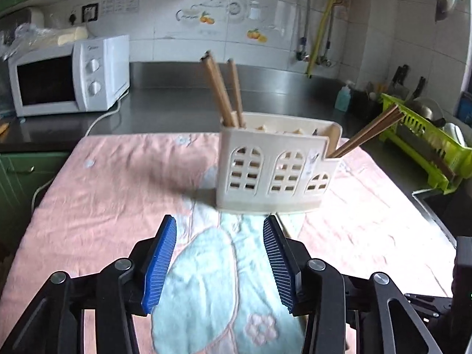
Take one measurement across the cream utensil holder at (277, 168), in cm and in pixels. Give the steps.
Real size ≈ 15.1 cm
Edge pixels: (276, 212), (283, 116)
Apparent size = √((283 − 276)² + (212 − 116)²) = 96 px
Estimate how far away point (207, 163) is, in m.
0.46
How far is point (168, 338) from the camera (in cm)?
18.0
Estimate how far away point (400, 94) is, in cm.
86.1
